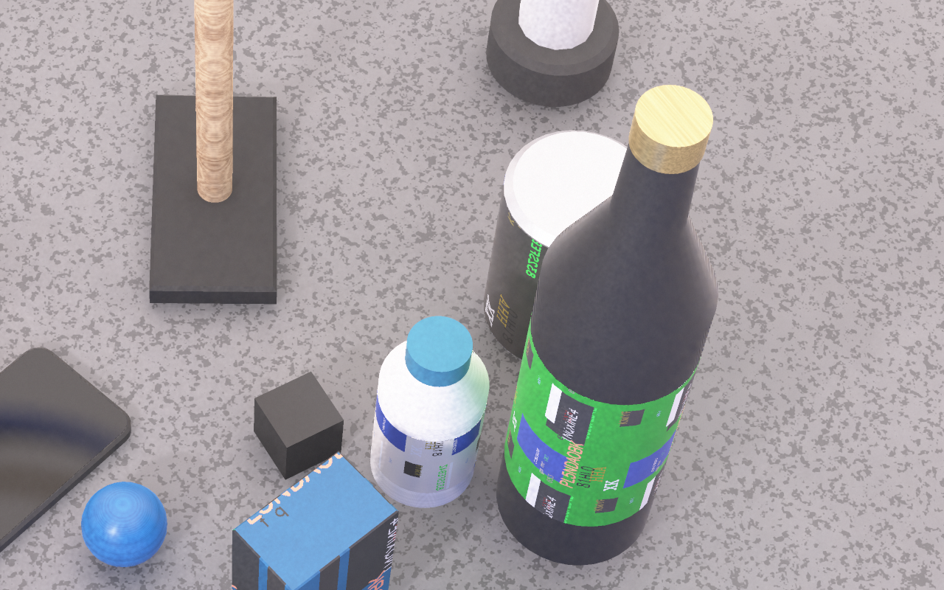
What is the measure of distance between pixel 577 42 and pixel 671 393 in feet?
1.017

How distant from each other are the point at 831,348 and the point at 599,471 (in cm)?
21.2

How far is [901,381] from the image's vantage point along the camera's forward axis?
116.8 centimetres

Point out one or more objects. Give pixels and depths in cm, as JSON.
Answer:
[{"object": "cube", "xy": [298, 425], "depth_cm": 108.5}]

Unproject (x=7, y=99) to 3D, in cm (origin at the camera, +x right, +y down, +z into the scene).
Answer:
(-24.9, -10.5, 121.6)

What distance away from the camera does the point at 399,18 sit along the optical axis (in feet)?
4.176

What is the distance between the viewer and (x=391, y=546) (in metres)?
1.018

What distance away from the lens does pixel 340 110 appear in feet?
4.045

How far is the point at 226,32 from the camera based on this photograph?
1064 mm

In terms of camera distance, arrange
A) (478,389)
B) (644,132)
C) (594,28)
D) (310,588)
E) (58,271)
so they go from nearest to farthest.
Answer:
1. (644,132)
2. (310,588)
3. (478,389)
4. (58,271)
5. (594,28)

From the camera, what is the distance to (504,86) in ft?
4.084

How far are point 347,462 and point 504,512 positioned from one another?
0.394 ft

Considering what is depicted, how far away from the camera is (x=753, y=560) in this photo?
1.103 metres

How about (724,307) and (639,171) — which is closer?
(639,171)

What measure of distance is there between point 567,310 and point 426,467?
161 mm

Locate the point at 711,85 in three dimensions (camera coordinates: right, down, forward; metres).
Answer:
(0.134, -0.117, 1.267)

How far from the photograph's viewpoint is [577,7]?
1199 mm

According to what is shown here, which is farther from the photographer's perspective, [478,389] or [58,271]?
[58,271]
